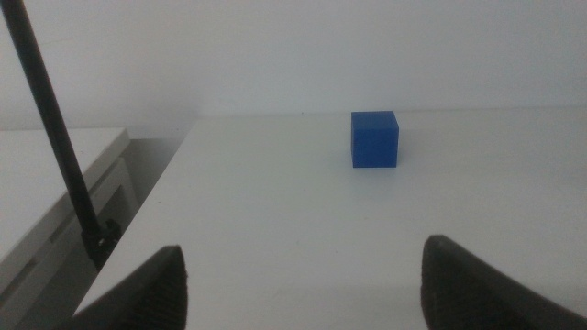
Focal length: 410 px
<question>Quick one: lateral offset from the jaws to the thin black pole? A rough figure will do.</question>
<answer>23 cm to the left</answer>
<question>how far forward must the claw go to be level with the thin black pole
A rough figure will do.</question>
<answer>About 29 cm</answer>
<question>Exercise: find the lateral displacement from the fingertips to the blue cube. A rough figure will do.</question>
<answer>9 cm to the right</answer>
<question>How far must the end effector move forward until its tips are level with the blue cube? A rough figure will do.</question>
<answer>About 33 cm</answer>
